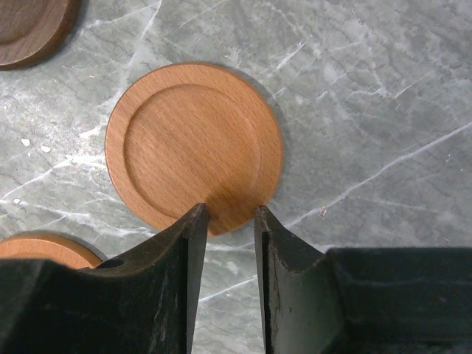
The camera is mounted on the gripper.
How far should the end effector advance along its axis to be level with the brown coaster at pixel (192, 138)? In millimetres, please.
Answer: 24 millimetres
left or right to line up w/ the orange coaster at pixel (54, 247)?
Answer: left
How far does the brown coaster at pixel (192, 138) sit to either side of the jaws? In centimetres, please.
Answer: 2.1 centimetres left
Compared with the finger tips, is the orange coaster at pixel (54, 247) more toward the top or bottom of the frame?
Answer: bottom
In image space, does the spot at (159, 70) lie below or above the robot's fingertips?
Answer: above
